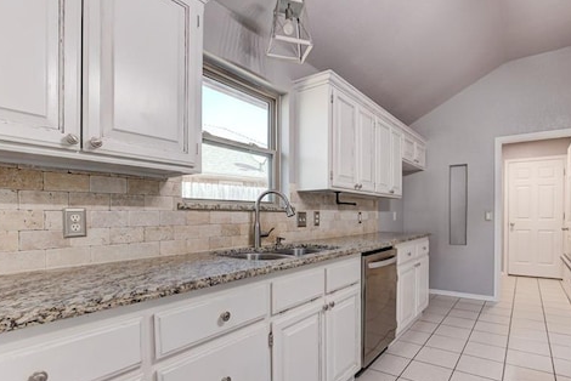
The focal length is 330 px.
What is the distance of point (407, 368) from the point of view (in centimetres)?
224

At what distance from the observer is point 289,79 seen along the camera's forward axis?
8.59ft

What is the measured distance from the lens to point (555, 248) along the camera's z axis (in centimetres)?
494

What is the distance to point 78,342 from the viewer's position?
859mm

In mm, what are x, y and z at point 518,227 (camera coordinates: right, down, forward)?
(4104, 654, 5362)

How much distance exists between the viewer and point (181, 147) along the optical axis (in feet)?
4.96

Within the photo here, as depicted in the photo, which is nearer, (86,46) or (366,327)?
(86,46)

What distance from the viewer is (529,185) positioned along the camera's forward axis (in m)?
5.29

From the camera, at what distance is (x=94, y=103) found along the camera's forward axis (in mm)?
1228

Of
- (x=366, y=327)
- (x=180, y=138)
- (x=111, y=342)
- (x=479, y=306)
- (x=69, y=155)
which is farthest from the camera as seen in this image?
(x=479, y=306)

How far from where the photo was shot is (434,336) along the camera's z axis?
280 cm

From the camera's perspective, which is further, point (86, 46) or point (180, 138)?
point (180, 138)

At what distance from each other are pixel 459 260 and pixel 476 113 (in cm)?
195

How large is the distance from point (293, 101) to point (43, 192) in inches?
70.0

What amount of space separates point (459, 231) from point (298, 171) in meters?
2.81

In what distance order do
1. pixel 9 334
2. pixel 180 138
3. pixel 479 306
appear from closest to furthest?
pixel 9 334 < pixel 180 138 < pixel 479 306

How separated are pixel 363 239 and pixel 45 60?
2.31m

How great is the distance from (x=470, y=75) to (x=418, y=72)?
3.41 feet

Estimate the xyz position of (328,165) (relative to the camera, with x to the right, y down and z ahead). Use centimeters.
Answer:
(34, -18, 245)

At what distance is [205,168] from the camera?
210 cm

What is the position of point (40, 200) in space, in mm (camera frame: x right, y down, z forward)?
(-927, 45, 1348)

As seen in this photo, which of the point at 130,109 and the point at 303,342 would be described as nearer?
the point at 130,109

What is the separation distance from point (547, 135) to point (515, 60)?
3.34 feet
